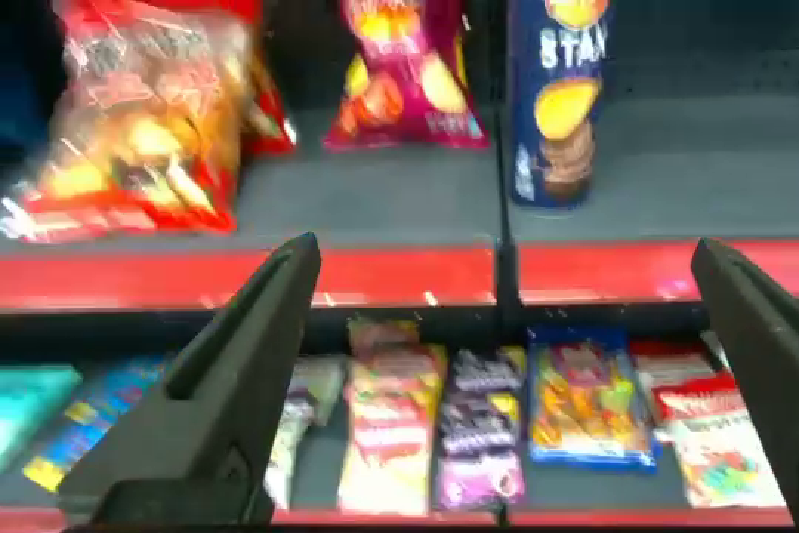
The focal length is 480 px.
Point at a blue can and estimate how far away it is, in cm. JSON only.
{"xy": [557, 39], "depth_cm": 29.4}
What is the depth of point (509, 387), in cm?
72.5
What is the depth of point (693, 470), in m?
0.627
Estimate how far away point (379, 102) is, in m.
0.462
